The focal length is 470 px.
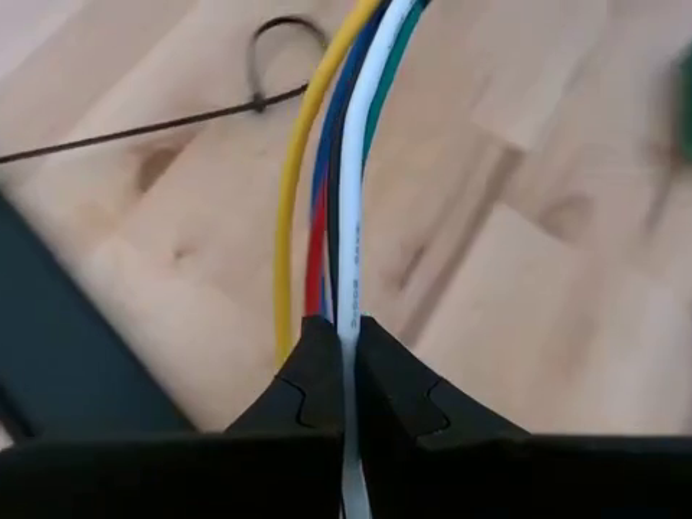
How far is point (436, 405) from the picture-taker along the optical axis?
67mm

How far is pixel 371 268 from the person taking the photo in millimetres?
205

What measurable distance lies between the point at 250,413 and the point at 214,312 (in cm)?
13.0

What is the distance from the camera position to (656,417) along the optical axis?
8.21 inches

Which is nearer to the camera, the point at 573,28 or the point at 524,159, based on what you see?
the point at 524,159

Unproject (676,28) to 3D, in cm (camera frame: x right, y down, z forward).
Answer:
(18.3, -12.9, 27.6)

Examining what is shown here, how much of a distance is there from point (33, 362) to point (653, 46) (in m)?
0.341

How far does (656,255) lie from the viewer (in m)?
0.231

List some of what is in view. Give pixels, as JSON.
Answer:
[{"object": "cables", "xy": [316, 98]}, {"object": "white wire", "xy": [348, 325]}]

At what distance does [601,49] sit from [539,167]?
8.6 cm

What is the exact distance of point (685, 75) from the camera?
26.1cm

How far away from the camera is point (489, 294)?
0.211 meters

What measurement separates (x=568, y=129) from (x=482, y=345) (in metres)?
0.122

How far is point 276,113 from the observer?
218mm

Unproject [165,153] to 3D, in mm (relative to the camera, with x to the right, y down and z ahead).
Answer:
(-81, -47, 203)

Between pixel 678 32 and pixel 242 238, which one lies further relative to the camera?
pixel 678 32

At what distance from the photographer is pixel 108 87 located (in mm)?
207
